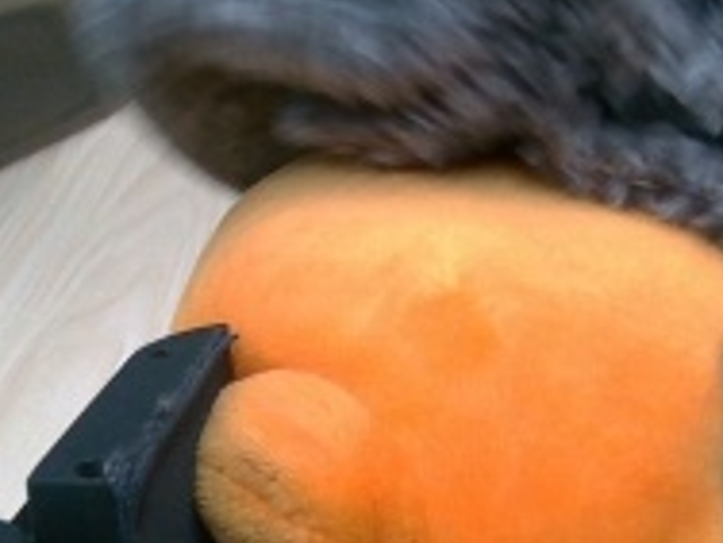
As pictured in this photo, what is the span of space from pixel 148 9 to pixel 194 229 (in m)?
0.163

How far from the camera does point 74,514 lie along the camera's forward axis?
0.213 ft

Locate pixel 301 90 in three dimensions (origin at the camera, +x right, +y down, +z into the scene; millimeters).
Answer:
(-9, -27, 127)

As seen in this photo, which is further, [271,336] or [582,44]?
[582,44]

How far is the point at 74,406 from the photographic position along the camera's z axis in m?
0.238

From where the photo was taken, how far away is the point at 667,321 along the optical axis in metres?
0.091

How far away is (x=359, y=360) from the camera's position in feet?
0.295

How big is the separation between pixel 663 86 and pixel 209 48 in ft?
0.213

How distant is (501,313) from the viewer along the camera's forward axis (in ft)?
0.295

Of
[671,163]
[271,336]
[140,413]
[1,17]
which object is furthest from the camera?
[1,17]

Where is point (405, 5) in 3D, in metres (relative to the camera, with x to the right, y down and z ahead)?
(0.006, -0.037, 0.119)

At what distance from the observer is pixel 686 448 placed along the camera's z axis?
0.085m

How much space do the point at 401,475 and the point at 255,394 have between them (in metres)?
0.017

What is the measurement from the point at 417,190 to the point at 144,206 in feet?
0.635

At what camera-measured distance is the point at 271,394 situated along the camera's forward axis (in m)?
0.087

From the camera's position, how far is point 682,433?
0.086 metres

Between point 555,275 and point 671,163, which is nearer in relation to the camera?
point 555,275

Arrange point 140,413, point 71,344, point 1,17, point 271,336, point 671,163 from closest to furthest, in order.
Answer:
1. point 140,413
2. point 271,336
3. point 671,163
4. point 71,344
5. point 1,17

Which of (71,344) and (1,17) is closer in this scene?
(71,344)

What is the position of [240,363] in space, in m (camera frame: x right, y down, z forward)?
(-0.014, 0.011, 0.097)

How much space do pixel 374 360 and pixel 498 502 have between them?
0.020m

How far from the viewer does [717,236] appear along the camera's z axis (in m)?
0.111
